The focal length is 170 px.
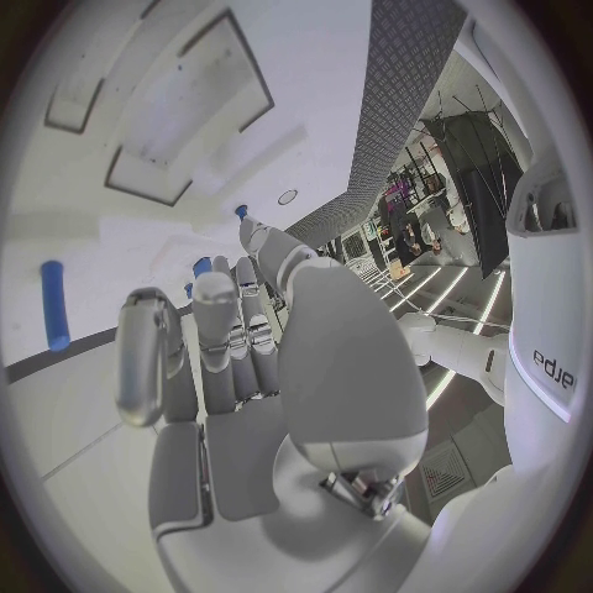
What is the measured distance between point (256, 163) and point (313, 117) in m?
0.048

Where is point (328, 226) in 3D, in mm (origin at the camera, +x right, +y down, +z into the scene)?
(97, -143, 406)

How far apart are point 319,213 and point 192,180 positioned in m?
0.251

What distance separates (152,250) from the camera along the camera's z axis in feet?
0.383

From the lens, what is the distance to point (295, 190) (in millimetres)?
163

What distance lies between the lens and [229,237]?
0.179 m

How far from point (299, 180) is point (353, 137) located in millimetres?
64

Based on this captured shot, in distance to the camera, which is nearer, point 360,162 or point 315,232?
point 360,162

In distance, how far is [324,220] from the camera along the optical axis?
33.9 centimetres

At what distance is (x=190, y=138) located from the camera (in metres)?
0.050

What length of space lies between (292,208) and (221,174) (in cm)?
11.5

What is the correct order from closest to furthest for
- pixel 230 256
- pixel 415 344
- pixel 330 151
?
pixel 330 151, pixel 230 256, pixel 415 344

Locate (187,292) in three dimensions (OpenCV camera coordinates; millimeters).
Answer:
(-148, -5, 213)

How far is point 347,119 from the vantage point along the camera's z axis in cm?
9.8

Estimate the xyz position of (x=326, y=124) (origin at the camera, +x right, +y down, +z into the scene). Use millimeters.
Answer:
(27, -104, 98)

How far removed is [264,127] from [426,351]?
529 millimetres

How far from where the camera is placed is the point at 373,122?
0.115 m

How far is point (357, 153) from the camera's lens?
15.8 centimetres

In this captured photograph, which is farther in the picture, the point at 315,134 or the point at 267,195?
the point at 267,195

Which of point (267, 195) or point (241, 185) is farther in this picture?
point (267, 195)

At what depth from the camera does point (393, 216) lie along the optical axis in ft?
6.808

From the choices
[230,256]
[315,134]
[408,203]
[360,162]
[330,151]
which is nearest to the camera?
[315,134]

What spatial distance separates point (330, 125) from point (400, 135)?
0.409 ft
